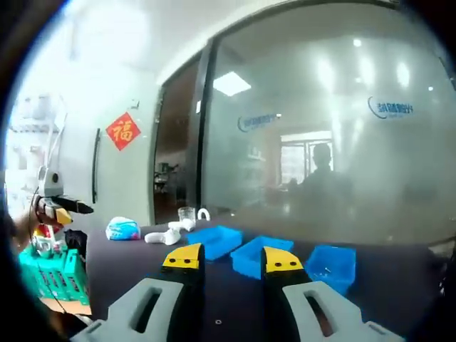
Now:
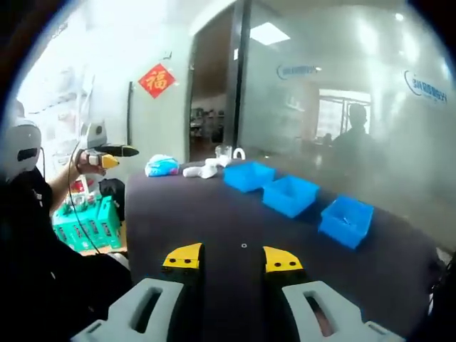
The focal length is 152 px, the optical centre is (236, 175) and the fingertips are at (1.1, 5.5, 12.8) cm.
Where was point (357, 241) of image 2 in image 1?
[346, 289]
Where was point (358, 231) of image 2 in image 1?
[345, 279]
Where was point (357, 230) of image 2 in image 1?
[344, 279]
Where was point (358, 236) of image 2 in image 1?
[346, 284]
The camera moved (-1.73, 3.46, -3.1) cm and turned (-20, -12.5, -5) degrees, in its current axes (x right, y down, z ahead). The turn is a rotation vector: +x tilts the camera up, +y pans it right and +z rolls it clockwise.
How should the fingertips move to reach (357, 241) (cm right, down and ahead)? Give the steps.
Same point in image 1: (346, 289)
Lens distortion: too large to triangulate
Depth ~ 21.7 cm
Right of the camera ~ 25.1 cm
Down from the camera ~ 13.6 cm
Offset = (right, down, depth) - fingertips = (25.1, 13.6, 21.7) - (1.1, 5.5, 12.8) = (24.0, 8.1, 8.9) cm
Between the fingers? no
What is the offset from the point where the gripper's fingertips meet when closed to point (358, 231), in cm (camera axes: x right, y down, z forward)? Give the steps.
Same point in image 1: (345, 279)
Lens distortion: too large to triangulate
Depth ~ 21.9 cm
Right of the camera ~ 24.8 cm
Down from the camera ~ 11.3 cm
Offset = (right, down, depth) - fingertips = (24.8, 11.3, 21.9) - (1.1, 5.5, 12.8) = (23.7, 5.8, 9.1) cm
Between the fingers? no
